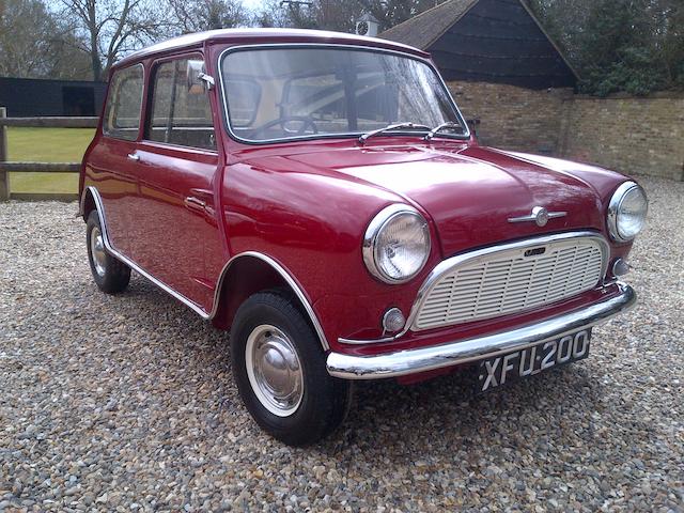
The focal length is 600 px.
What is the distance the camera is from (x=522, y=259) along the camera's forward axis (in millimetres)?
2396

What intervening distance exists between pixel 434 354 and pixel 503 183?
81 centimetres

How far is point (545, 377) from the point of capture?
3221 mm

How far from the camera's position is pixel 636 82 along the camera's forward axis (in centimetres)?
1442

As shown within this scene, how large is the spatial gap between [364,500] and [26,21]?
3468 cm

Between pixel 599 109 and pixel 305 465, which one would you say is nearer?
pixel 305 465

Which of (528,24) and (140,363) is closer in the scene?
(140,363)

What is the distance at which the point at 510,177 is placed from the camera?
2.54 m

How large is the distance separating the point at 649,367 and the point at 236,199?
2540 mm

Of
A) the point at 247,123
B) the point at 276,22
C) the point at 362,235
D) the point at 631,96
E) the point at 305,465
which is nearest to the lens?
the point at 362,235

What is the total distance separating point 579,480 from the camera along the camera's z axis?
7.75ft

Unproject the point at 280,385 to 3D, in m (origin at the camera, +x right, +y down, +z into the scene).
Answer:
(-0.26, 0.55, 2.57)

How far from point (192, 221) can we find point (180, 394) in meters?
0.88

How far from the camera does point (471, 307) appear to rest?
2320 millimetres

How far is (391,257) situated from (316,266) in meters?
0.29

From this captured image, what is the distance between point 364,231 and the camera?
2068 millimetres

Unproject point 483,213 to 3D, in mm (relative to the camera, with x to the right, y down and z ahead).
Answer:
(542, -166, 2285)

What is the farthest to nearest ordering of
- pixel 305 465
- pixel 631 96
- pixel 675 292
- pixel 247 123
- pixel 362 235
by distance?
pixel 631 96 > pixel 675 292 > pixel 247 123 > pixel 305 465 > pixel 362 235

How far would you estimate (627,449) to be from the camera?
2592 millimetres

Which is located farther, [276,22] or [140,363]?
[276,22]

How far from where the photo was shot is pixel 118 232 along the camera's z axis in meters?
4.06

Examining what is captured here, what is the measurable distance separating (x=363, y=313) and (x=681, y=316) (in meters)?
3.25

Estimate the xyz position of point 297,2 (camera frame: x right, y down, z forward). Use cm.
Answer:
(-201, -1152, 2709)
